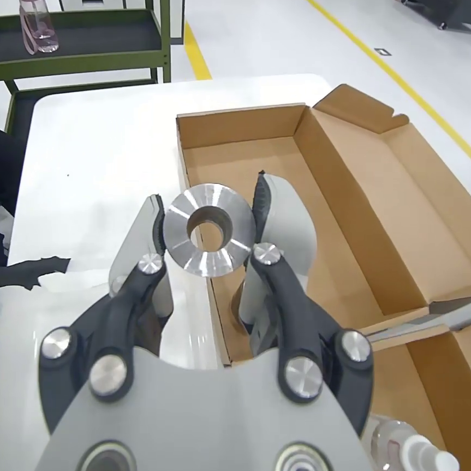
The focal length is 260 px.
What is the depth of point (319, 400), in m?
0.053
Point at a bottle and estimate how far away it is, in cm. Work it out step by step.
Location: (36, 21)
Opposite edges: (21, 19), (48, 11)
Span in pixels = √((48 - 21)² + (19 - 11)²) = 28 px
Real span ≈ 8.6 cm
Depth = focal length · real span / span in pixels = 260 · 8.6 / 28 = 79.9 cm
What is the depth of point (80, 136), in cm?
43.4
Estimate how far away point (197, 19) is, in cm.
196.2
